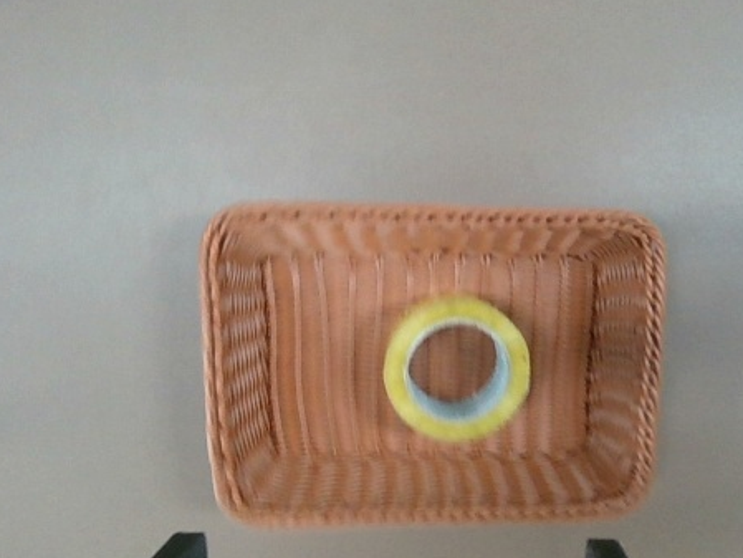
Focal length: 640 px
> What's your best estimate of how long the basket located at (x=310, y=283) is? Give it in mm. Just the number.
347
